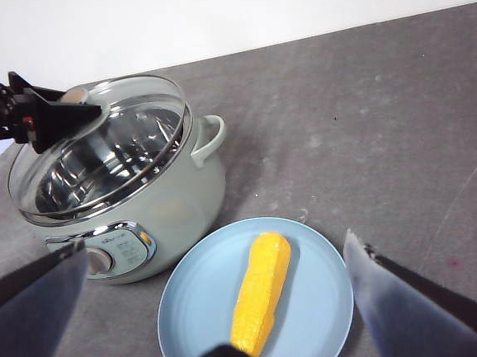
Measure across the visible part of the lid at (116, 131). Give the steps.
True size ≈ 24.5 cm
Endpoints: (14, 202), (179, 88)
Size in the image = √((179 - 14)² + (202 - 88)²) = 201 px
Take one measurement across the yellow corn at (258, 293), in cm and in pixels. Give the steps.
True size ≈ 3.8 cm
Endpoints: (240, 289), (278, 299)
Size in the image = √((278 - 240)² + (299 - 289)²) = 39 px
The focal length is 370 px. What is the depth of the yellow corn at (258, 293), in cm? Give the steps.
Depth = focal length · true size / size in the image = 370 · 3.8 / 39 = 36.1 cm
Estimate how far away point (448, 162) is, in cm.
43.3
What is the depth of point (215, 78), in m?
0.800
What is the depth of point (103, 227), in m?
0.382
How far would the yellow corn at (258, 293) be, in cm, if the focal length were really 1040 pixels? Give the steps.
Depth = focal length · true size / size in the image = 1040 · 3.8 / 39 = 101.3 cm
